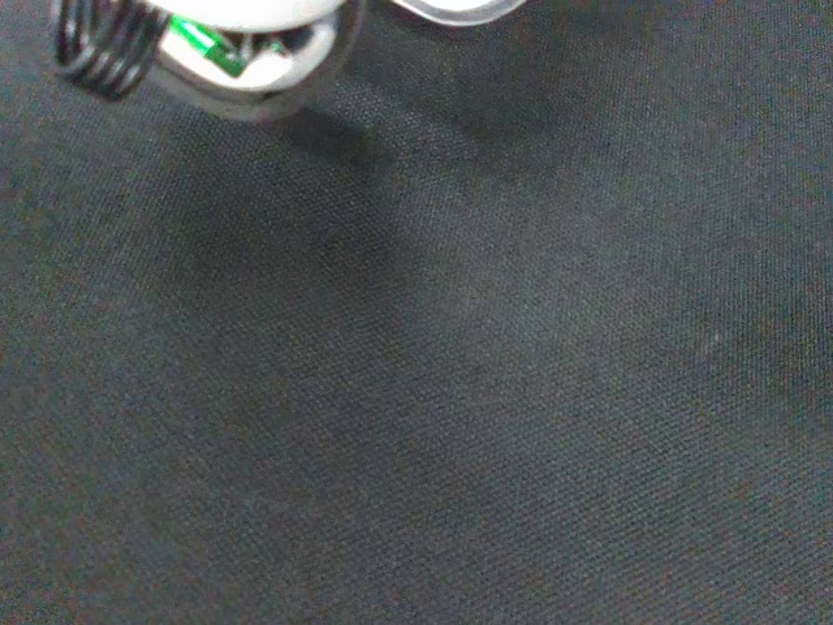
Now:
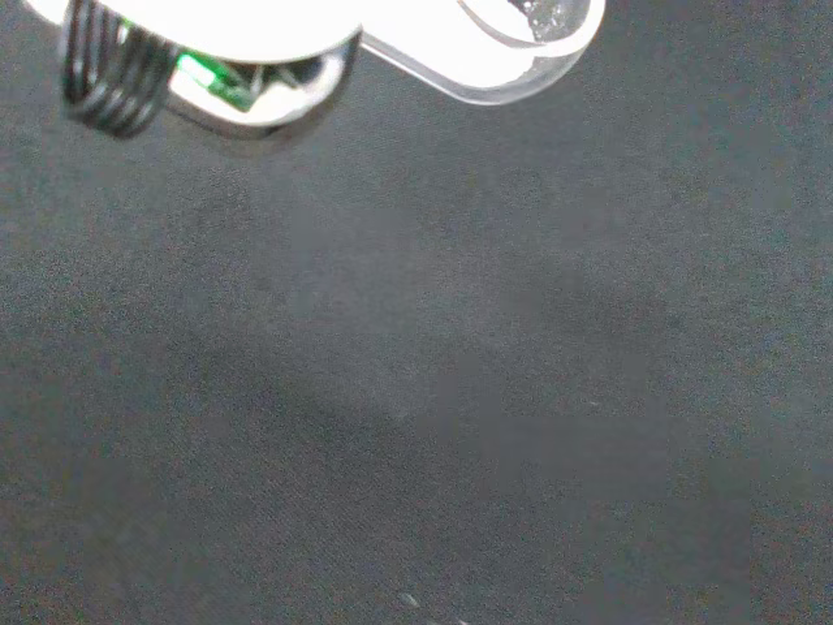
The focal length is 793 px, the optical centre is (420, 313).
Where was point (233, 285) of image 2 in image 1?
[443, 162]
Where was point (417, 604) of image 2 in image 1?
out of view
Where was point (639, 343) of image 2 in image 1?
out of view
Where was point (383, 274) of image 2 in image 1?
[654, 148]
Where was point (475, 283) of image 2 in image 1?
[792, 163]
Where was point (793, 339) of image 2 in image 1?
out of view
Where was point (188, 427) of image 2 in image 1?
[389, 358]
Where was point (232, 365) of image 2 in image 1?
[447, 271]
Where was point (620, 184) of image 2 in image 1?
out of view
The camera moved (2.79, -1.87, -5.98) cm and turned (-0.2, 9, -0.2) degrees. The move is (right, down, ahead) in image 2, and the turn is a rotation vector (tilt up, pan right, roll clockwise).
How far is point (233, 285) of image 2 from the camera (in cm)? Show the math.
Match in image 1: (443, 162)
Lens distortion: small
Corrected for the turn = (443, 162) rotated by (0.2, -9, 0.2) degrees = (318, 158)
Parallax in y = 158 - 285 = -127 px
Pixels from centre = 158 - 313 = -155 px
Depth = (focal length * move down - pixels from centre * move ahead) / parallax = (793 * (-1.87) - (-155) * (-5.98)) / (-127) = (-1482.91 - 926.9) / (-127) = -2409.81 / (-127) = 19.0 cm
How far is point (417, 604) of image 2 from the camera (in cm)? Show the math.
Match in image 1: out of view, so can't triangulate
Depth by eye ~ 17.3 cm
